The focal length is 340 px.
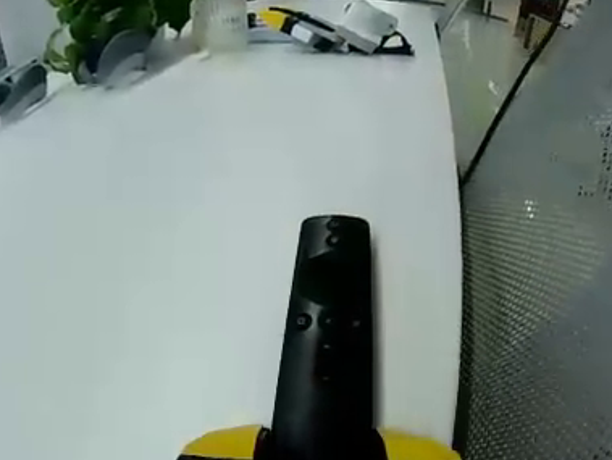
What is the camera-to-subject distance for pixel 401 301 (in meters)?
0.158

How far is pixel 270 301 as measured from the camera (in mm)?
161

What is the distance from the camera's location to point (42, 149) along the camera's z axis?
1.068ft

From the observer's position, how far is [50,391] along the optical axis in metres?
0.123

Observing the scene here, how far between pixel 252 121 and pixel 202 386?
238 millimetres

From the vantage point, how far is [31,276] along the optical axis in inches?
7.02

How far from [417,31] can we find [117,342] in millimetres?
778

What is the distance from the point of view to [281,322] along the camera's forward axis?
153 millimetres

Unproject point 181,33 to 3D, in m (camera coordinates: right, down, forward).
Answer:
(-0.246, -0.389, 0.557)

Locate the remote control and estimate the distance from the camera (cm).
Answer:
(322, 362), 11.1 cm

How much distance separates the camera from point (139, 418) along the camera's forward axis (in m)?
0.118

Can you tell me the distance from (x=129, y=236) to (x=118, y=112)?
253 mm

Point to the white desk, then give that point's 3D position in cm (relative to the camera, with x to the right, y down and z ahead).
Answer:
(79, 296), at (-13.4, 3.6, 16.6)

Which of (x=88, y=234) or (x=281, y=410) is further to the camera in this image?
(x=88, y=234)

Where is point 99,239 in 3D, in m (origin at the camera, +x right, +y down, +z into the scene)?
(-0.139, 0.004, 0.199)

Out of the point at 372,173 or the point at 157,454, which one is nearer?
the point at 157,454

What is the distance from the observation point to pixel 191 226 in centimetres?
20.2

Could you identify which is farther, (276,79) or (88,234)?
(276,79)

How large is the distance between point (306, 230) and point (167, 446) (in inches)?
4.62
